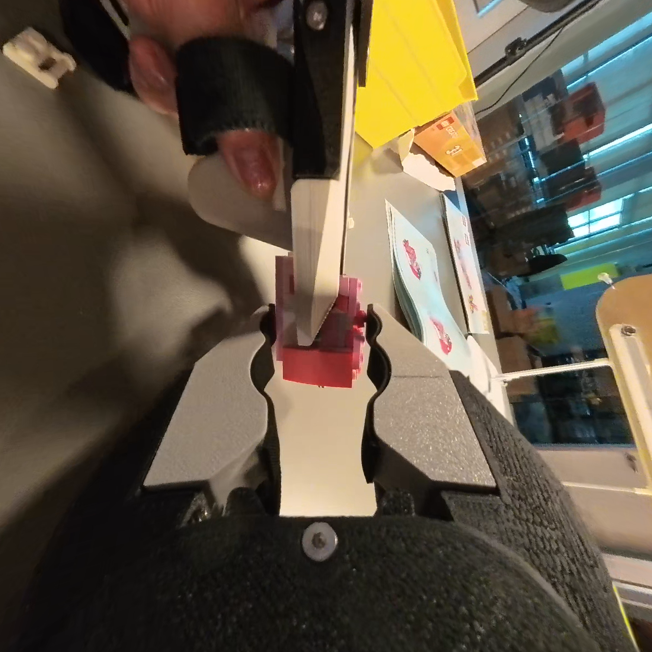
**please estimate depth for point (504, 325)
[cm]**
271.0

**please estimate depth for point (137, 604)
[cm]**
4.2

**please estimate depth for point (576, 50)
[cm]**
263.9

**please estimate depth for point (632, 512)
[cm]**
281.1

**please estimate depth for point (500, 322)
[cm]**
270.6

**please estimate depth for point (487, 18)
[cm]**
265.8

